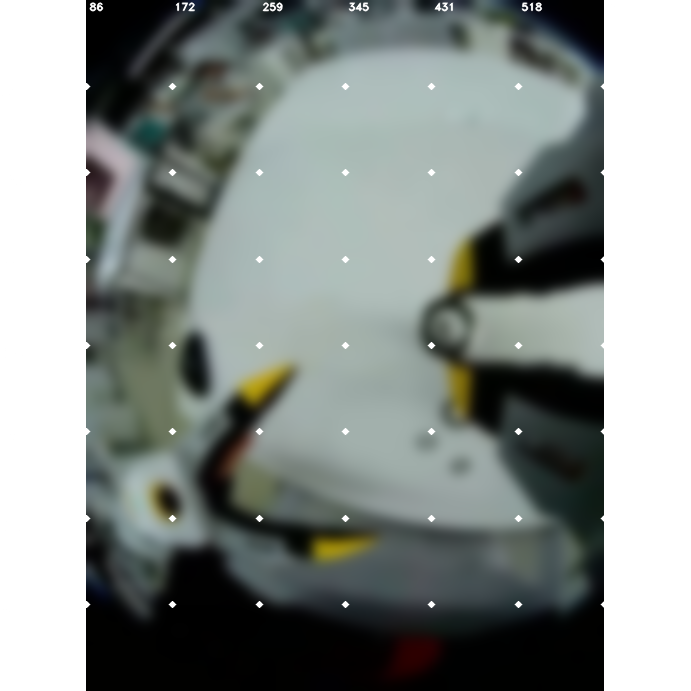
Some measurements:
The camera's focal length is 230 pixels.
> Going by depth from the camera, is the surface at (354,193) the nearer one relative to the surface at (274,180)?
Yes
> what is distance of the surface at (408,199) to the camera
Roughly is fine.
~232mm
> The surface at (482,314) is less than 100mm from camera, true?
No
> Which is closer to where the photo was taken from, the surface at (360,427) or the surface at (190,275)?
The surface at (360,427)
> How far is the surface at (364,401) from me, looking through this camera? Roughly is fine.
~237mm
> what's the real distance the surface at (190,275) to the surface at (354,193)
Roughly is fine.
~1846mm
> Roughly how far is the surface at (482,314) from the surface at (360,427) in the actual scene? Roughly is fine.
~174mm
